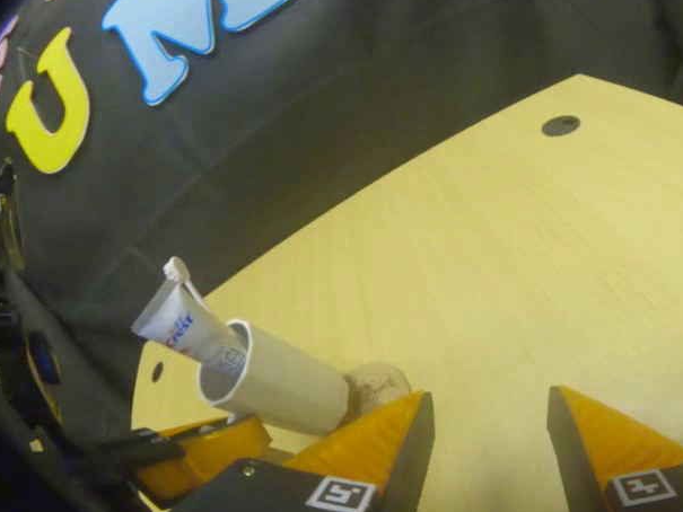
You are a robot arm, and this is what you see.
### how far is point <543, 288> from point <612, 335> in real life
Around 0.081 metres.

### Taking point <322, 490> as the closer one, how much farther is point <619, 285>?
Roughly 0.146 metres farther from the camera.

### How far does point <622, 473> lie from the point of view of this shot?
Approximately 0.059 metres.

